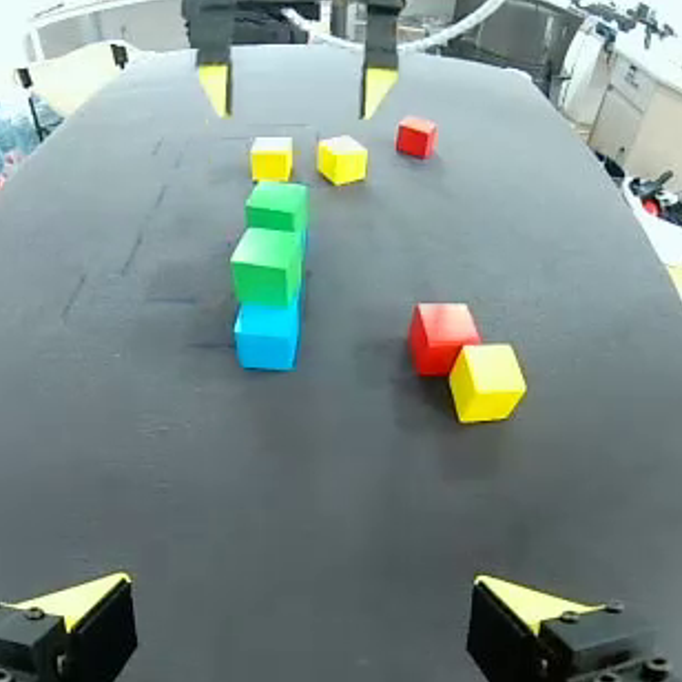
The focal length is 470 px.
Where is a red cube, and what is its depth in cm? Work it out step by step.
Position in the image: (443, 326)
Endpoints: (445, 304), (445, 375)
Span in the image = 375 − 304 = 71 px
Real span ≈ 4.0 cm
Depth = focal length × real span / span in the image = 470 × 4.0 / 71 = 26.5 cm
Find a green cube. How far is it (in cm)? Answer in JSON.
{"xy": [266, 264], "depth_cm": 22.4}
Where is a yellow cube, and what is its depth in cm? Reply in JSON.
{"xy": [488, 381], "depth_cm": 22.2}
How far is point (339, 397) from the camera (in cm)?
25.3
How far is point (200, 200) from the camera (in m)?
0.352
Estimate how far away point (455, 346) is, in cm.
23.7
